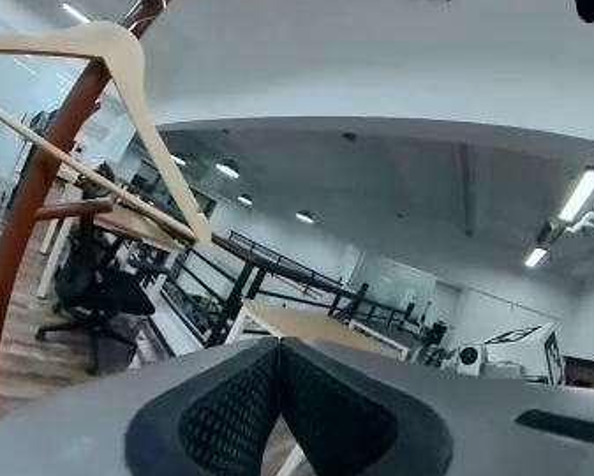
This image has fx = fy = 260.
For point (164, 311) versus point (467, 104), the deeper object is point (164, 311).
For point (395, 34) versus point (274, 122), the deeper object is point (274, 122).
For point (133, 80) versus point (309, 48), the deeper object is point (309, 48).
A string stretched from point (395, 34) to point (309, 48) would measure three feet.
